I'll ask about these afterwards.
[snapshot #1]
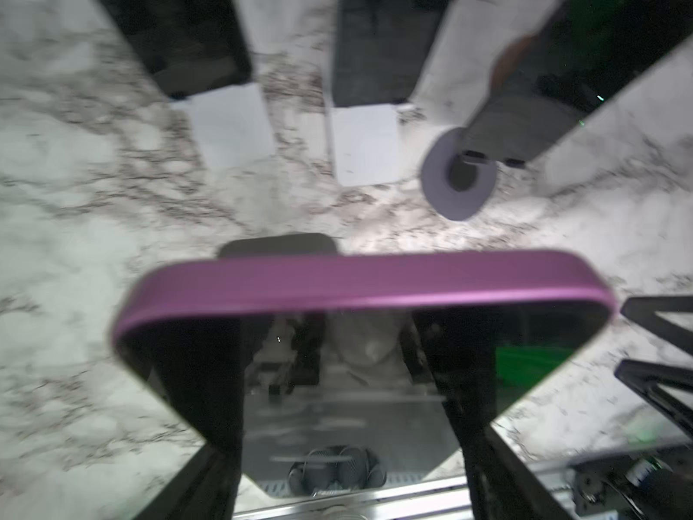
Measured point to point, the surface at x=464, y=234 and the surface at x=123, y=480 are 17 inches apart.
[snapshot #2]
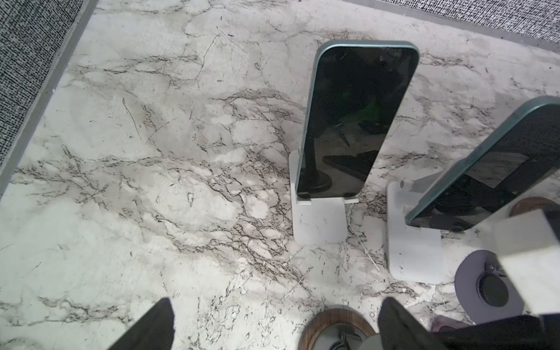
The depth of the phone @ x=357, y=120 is 8 inches.
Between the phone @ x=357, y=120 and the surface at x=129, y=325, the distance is 12 inches.
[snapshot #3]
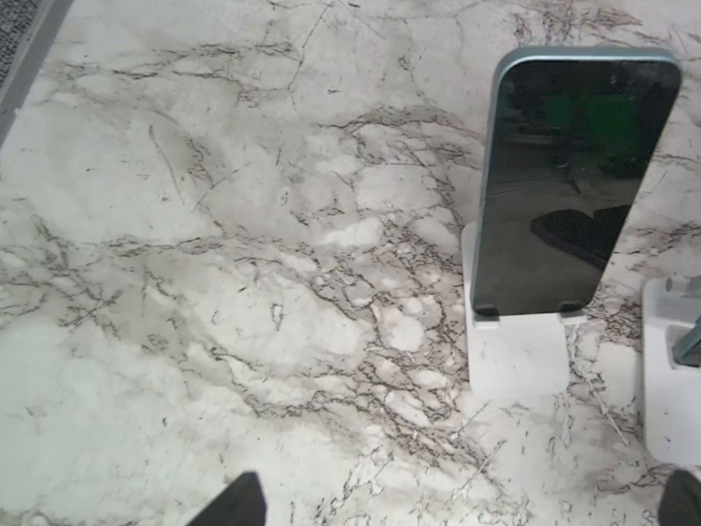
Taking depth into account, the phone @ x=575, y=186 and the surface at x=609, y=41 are 9 inches apart.
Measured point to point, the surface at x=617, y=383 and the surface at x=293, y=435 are 8 inches apart.
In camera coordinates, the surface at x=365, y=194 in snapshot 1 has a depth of 11 inches.
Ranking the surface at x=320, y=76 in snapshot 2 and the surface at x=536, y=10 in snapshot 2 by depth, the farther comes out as the surface at x=536, y=10 in snapshot 2.
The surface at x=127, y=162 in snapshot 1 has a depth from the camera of 10 inches.
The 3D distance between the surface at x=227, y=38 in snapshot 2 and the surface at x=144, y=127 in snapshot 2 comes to 7 inches.
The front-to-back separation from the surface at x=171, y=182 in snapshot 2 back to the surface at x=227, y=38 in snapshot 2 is 2 inches.
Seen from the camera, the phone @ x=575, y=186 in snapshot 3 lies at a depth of 7 inches.
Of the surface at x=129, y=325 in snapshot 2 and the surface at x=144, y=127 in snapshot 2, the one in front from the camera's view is the surface at x=129, y=325 in snapshot 2.
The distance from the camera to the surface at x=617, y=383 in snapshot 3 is 11 inches.
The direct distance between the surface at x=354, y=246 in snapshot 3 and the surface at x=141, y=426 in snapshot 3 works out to 6 inches.
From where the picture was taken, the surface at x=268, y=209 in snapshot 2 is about 12 inches away.
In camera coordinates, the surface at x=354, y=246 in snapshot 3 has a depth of 13 inches.
